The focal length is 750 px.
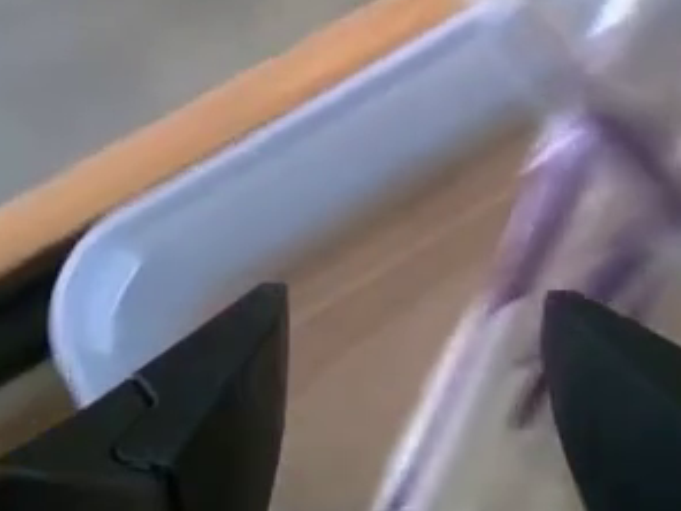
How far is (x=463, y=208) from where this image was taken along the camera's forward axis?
7.45 inches

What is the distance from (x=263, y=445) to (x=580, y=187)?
0.081 metres

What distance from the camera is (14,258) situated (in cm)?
19.0

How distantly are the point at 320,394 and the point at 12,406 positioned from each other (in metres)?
0.080

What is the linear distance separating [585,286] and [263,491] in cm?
8.2

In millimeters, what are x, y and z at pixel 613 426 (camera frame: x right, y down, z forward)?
(31, 19, 85)

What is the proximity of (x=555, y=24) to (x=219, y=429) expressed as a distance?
0.101m

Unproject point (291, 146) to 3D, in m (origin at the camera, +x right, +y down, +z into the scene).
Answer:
(-0.009, -0.020, 0.138)

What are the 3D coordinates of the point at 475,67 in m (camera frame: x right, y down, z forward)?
(0.026, -0.036, 0.139)

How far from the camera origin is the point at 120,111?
1.196 meters

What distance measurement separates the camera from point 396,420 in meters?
0.181

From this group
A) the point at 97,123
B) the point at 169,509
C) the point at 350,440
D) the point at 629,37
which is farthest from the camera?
the point at 97,123

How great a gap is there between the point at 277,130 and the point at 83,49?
1.212 m

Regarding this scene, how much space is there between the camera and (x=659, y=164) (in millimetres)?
144

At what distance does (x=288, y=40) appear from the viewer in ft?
3.907

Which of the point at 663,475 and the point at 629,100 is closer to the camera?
the point at 663,475

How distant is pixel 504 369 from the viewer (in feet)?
0.468

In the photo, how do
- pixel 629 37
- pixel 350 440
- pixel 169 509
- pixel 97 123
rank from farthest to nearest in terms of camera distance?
pixel 97 123
pixel 350 440
pixel 629 37
pixel 169 509

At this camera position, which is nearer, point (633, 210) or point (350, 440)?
point (633, 210)

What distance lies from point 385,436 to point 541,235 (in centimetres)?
6.7

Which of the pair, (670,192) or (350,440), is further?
(350,440)

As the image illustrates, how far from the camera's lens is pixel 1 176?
1.195 meters

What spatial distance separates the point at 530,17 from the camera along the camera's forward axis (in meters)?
0.136
